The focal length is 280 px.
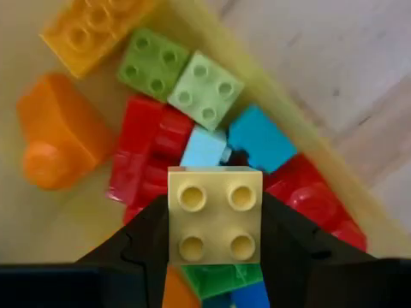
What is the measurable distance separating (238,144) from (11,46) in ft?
0.540

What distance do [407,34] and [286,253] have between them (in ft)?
0.498

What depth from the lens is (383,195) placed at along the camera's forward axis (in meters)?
0.188

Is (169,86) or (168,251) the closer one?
(168,251)

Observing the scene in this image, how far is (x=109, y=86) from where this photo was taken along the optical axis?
0.586 feet

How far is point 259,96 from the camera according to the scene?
17.4cm

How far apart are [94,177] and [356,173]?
0.180 meters

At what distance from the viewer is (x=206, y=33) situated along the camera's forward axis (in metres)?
0.165

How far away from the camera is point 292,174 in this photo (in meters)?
0.168

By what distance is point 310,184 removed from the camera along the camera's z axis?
16.3 cm

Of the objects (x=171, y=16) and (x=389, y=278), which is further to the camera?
(x=171, y=16)

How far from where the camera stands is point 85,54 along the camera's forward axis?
0.151 m

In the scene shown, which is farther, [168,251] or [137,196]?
[137,196]

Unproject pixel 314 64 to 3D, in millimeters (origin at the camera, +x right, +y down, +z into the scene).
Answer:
(62, -52, 166)

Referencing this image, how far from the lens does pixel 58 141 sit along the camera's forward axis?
0.147 metres

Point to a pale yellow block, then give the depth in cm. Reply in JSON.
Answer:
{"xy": [212, 224], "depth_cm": 9.1}

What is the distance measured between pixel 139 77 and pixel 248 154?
7.5 centimetres

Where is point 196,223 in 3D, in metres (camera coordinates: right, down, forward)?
(-0.003, 0.023, 0.090)
